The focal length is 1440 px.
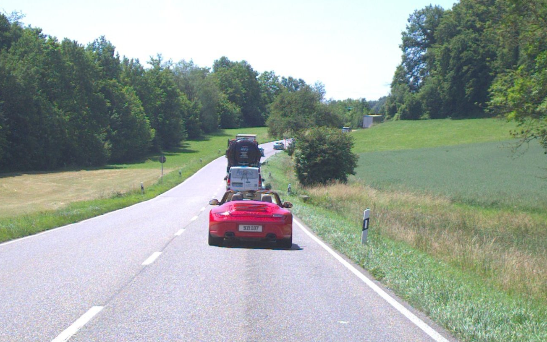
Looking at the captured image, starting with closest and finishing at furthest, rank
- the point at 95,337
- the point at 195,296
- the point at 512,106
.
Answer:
the point at 95,337, the point at 195,296, the point at 512,106

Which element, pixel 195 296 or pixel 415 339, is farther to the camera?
pixel 195 296

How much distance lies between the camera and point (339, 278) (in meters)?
23.0

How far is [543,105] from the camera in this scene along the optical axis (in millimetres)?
59896

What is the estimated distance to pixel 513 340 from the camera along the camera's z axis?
1280 centimetres

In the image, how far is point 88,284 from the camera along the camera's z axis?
19831 mm

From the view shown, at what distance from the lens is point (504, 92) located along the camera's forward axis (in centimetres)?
6172

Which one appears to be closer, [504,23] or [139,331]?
[139,331]

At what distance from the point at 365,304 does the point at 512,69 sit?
48.4m

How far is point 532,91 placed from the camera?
60343 millimetres

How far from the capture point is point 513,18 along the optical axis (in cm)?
6214

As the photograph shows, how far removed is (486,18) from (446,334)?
5030 centimetres

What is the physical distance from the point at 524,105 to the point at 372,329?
45.8 m

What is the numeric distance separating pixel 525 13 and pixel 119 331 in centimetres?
4702

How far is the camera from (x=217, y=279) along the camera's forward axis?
21.4 meters

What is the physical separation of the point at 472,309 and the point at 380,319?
117cm

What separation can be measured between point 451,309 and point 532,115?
146 ft

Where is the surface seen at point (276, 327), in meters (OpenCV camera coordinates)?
(0.03, 1.61, 14.92)

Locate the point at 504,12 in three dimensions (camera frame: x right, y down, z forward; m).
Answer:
(9.41, -6.39, 58.64)

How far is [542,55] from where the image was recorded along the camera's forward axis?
2389 inches

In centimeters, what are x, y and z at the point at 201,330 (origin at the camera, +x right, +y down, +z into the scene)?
(-72, 158, 1435)

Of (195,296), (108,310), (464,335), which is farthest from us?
(195,296)

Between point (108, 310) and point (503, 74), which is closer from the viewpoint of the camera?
point (108, 310)
